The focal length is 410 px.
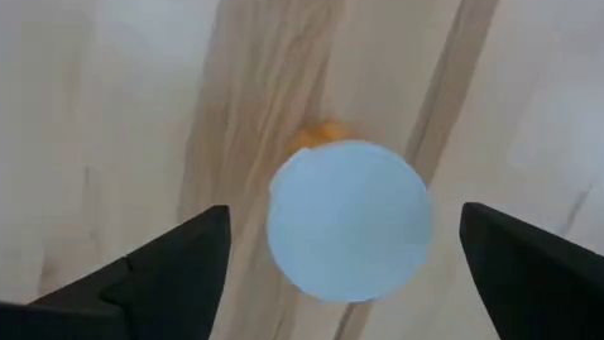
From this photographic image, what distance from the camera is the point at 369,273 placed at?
0.394 ft

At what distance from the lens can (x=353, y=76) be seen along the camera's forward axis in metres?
0.168

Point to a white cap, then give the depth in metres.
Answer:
(350, 221), 0.115 metres

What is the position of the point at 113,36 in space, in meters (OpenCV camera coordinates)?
(-0.074, -0.053, 0.158)

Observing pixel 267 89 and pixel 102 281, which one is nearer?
pixel 102 281

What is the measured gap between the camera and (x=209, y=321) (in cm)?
9.2

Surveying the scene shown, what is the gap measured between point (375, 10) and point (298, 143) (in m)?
0.062

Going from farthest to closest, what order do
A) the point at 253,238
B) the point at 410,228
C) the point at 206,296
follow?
the point at 253,238, the point at 410,228, the point at 206,296

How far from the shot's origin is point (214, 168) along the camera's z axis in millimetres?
175

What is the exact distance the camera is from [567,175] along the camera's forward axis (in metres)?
0.185

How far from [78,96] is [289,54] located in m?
0.087

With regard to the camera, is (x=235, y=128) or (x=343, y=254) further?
(x=235, y=128)

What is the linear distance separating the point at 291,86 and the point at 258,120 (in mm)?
20

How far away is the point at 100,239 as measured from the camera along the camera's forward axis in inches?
7.10

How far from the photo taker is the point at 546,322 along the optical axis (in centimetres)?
7.5

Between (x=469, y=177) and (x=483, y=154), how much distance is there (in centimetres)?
1.2

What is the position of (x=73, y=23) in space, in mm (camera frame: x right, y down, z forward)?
(-88, -57, 156)

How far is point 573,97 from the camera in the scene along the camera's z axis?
0.175 m
